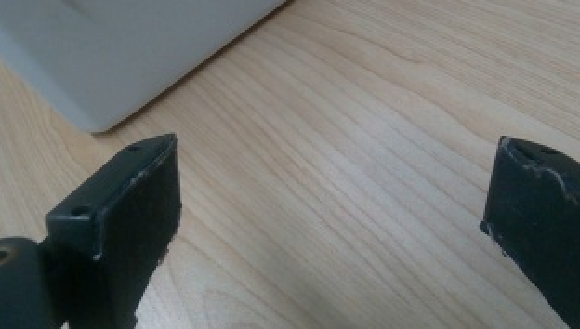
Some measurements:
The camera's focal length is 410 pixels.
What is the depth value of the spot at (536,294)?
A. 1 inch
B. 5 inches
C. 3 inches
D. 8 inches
B
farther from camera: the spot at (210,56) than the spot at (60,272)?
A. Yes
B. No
A
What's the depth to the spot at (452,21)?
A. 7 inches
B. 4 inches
A
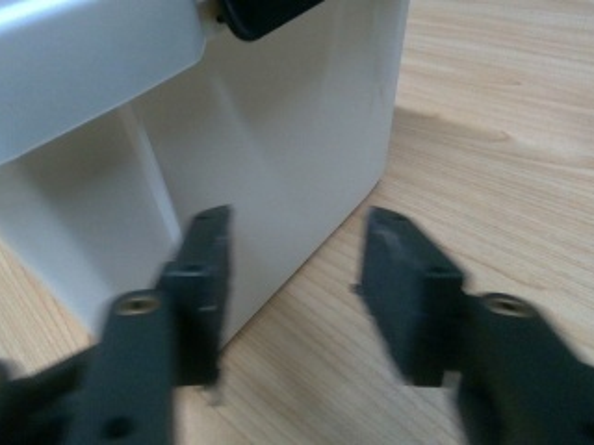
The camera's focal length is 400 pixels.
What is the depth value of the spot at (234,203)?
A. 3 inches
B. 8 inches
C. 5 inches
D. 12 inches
C
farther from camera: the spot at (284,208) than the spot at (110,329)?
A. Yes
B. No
A
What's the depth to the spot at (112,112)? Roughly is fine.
3 inches
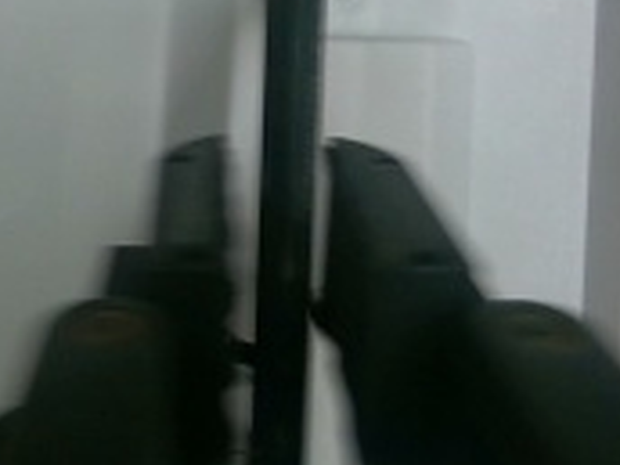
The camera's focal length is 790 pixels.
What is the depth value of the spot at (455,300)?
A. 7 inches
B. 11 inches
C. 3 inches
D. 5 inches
C
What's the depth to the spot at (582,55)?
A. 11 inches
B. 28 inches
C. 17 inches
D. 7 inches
A
